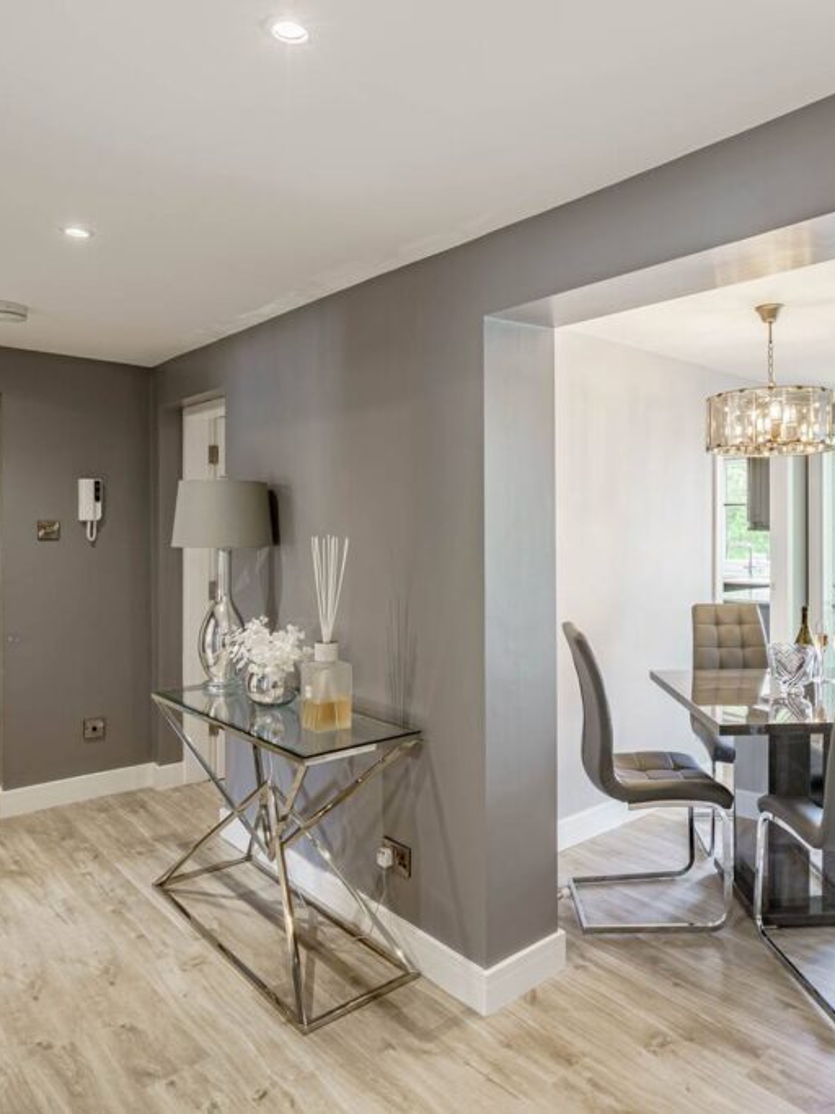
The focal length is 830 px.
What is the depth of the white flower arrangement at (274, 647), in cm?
299.2
